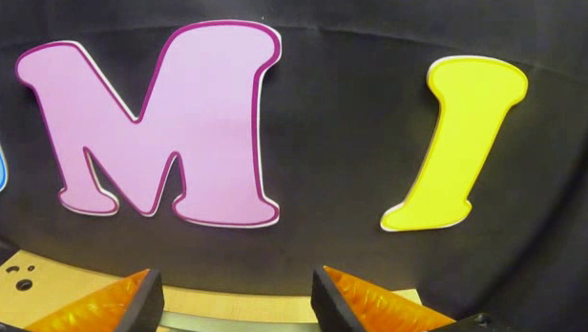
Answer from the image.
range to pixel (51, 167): 35 centimeters
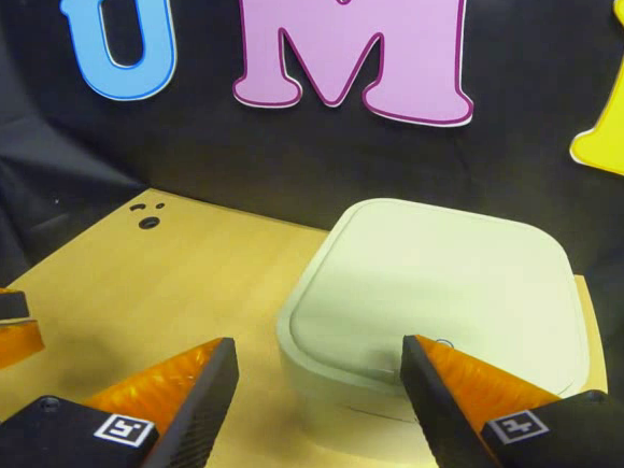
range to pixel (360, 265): 23 centimeters
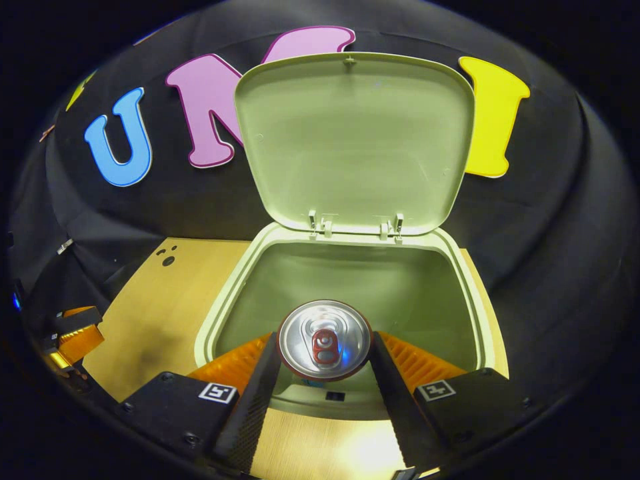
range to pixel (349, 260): 25 centimeters
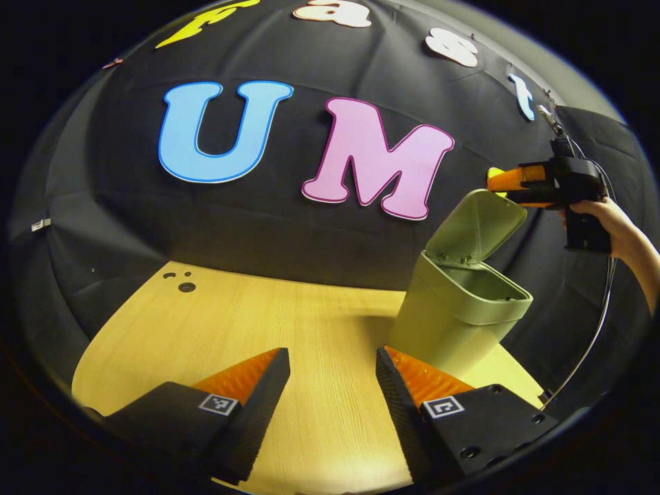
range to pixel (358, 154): 48 centimeters
